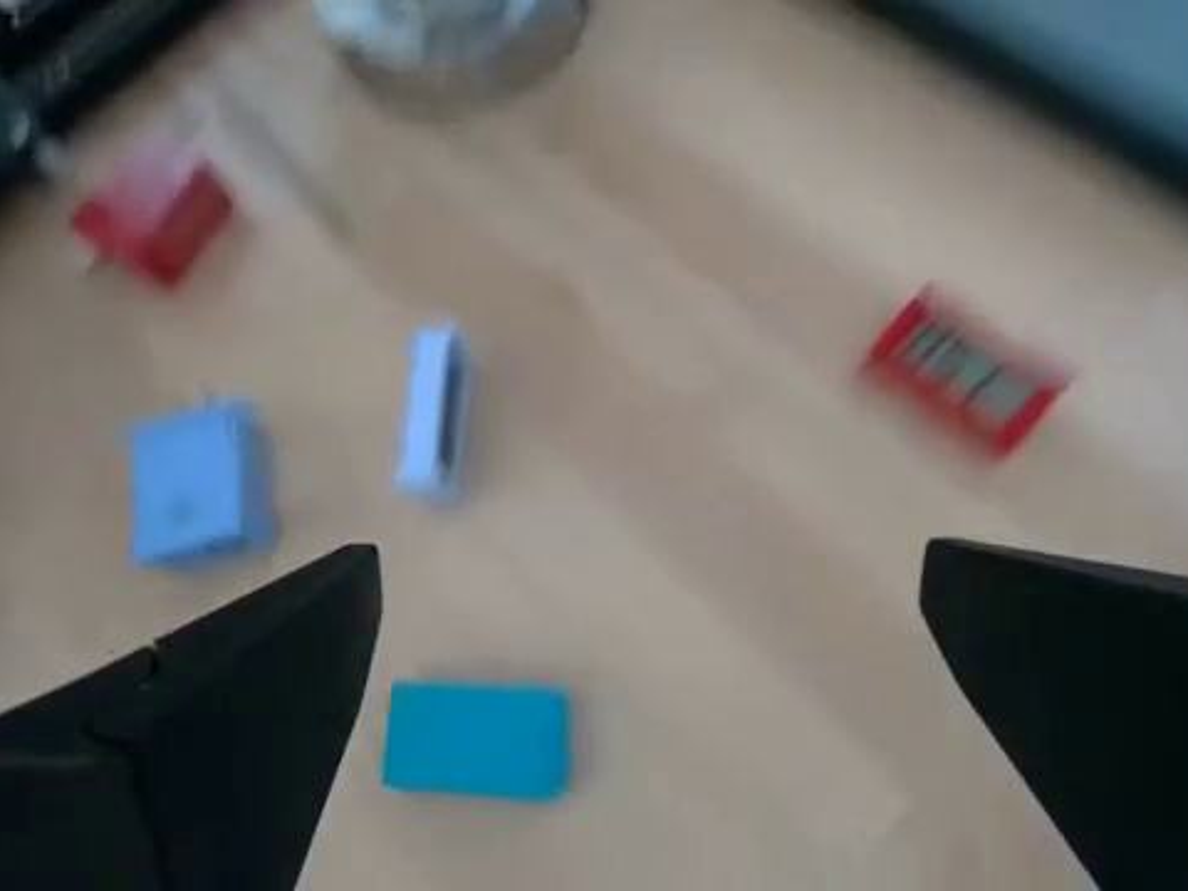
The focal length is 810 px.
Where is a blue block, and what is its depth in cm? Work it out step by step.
Pixel: (476, 733)
Edges: (386, 737), (566, 745)
Apparent size = sqrt((566 - 386)**2 + (745 - 737)**2) = 180 px
Real size ~ 6.2 cm
Depth = focal length * real size / apparent size = 810 * 6.2 / 180 = 27.9 cm
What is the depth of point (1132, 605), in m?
0.076
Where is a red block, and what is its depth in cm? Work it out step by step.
Pixel: (147, 221)
Edges: (112, 261), (208, 165)
Apparent size = sqrt((208 - 112)**2 + (261 - 165)**2) = 136 px
Real size ~ 6.0 cm
Depth = focal length * real size / apparent size = 810 * 6.0 / 136 = 35.7 cm
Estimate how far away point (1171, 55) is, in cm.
34.9
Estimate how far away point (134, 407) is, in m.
0.348
